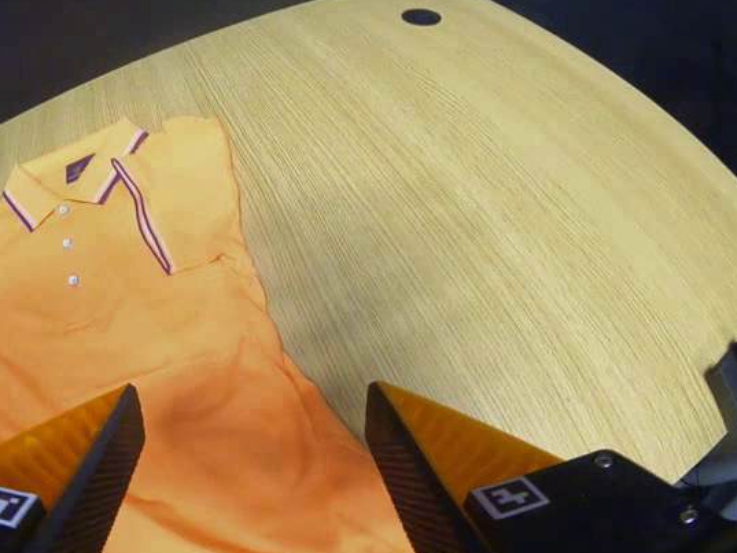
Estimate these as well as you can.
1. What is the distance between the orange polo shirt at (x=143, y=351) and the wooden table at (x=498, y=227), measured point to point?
27.4cm
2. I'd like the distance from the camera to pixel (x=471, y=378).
That's 26.9cm.
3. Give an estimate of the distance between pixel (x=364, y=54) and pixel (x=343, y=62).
About 2.9cm, straight-line.
